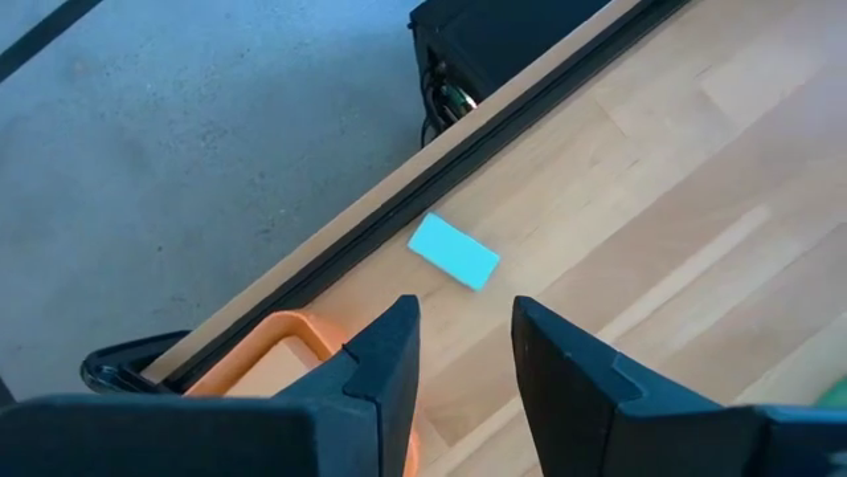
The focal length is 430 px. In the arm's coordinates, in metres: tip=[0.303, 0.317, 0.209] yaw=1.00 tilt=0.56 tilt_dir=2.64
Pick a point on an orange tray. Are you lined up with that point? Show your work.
Orange tray: pixel (271, 347)
Spot straight below the gripper: (453, 327)
Offset right in the picture ≈ -0.123 m
Offset up in the picture ≈ -0.014 m
Picture right, in the arm's axes = (cos(yaw), sin(yaw)) = (cos(1.00), sin(1.00)) = (0.540, 0.841)
Picture up, in the arm's axes = (-sin(yaw), cos(yaw)) = (-0.841, 0.540)
Move = offset right × picture right + offset up × picture up = -0.123 × (0.540, 0.841) + (-0.014) × (-0.841, 0.540) = (-0.055, -0.111) m
Goal = tip + move = (0.303, 0.317) + (-0.055, -0.111) = (0.248, 0.206) m
Length of the move = √((-0.055)² + (-0.111)²) = 0.124 m
Lined up (within 0.02 m)? 0.124 ≥ 0.02, so no
